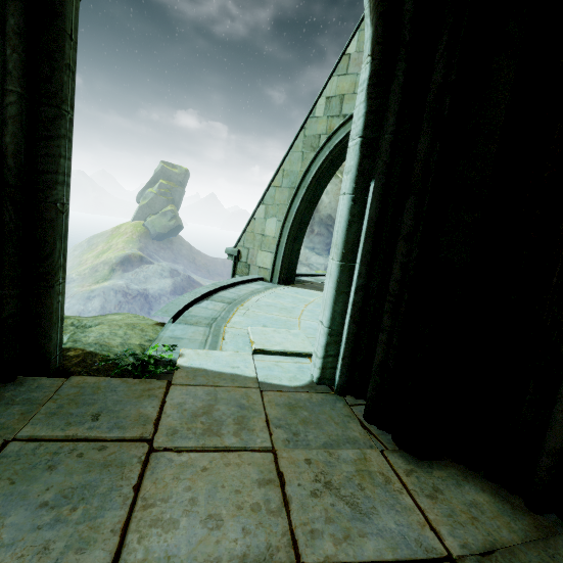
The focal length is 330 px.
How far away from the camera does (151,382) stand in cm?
282

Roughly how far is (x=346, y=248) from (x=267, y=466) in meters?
1.91

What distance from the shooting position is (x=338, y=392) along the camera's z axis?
314 cm

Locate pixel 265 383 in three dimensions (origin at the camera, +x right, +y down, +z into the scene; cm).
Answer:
(-15, 98, 319)

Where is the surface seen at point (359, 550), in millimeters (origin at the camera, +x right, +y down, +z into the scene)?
(385, 1317, 1627)

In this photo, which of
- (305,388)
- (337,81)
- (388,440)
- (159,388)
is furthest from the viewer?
(337,81)

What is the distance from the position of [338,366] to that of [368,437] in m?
0.81

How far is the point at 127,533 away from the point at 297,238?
7080mm

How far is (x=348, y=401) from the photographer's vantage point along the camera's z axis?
3091 millimetres

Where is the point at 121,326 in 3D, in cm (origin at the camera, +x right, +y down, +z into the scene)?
(-199, 55, 413)

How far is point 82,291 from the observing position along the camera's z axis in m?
45.4

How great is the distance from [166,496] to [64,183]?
2.44m

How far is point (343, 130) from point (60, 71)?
5.75 meters

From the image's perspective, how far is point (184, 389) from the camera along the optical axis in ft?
9.27

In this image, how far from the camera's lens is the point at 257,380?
126 inches

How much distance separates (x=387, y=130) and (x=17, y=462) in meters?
3.39

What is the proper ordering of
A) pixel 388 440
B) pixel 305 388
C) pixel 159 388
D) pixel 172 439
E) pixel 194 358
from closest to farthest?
pixel 172 439, pixel 388 440, pixel 159 388, pixel 305 388, pixel 194 358

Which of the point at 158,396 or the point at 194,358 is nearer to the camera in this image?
the point at 158,396

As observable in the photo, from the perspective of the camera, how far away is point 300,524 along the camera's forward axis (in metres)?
1.72

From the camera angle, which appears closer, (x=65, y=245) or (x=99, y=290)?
(x=65, y=245)

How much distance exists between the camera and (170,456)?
2089mm

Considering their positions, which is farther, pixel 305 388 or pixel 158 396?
pixel 305 388

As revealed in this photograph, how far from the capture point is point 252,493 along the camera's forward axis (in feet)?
6.24
